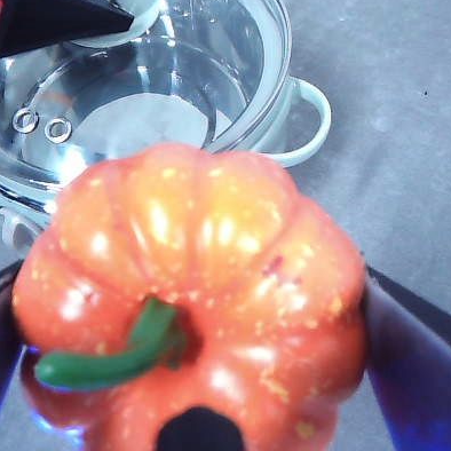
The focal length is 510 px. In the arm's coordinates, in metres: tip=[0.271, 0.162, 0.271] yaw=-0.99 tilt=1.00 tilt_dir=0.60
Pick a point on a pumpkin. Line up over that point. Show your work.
Pumpkin: at (195, 290)
Where the gripper would land: (190, 274)
Gap right in the picture ≈ 0.002 m
Gap up in the picture ≈ -0.019 m
Picture right, in the arm's axes = (cos(yaw), sin(yaw)) = (cos(-0.99), sin(-0.99)) = (0.549, -0.836)
Picture up, in the arm's axes = (-sin(yaw), cos(yaw)) = (0.836, 0.549)
Move = gap right × picture right + gap up × picture up = 0.002 × (0.549, -0.836) + (-0.019) × (0.836, 0.549) = (-0.015, -0.012) m
Goal = tip + move = (0.271, 0.162) + (-0.015, -0.012) = (0.256, 0.150) m
Length of the move = √((-0.015)² + (-0.012)²) = 0.019 m
Already lined up (within 0.02 m)? 0.019 < 0.02, so yes
